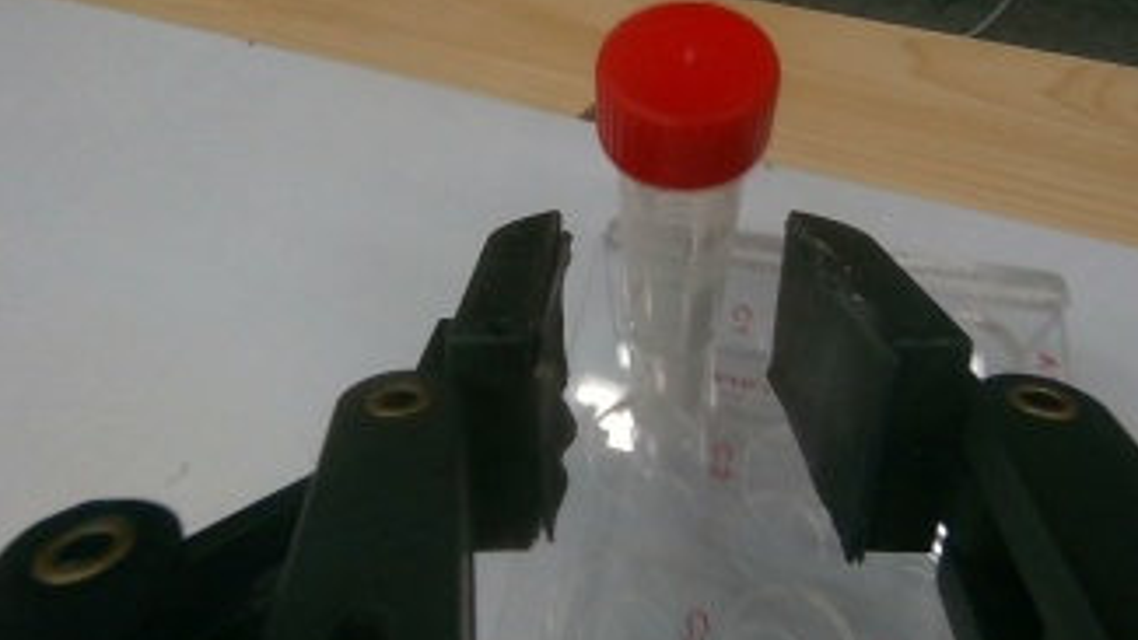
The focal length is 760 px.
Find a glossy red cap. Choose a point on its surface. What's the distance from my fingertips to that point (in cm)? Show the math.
Where the fingertips would meet: pixel (657, 281), depth ≈ 11.2 cm
Glossy red cap: pixel (688, 57), depth ≈ 8.5 cm
Forward = object depth - fingertip depth = 8.5 - 11.2 = -2.7 cm
Right of the fingertips ≈ 0.1 cm
Down from the fingertips ≈ -2.6 cm
Total distance = √(forward² + right² + down²) = √((-2.7)² + 0.1² + (-2.6)²) = 3.7 cm
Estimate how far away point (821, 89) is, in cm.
27.8
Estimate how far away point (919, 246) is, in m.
0.215
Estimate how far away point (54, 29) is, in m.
0.307
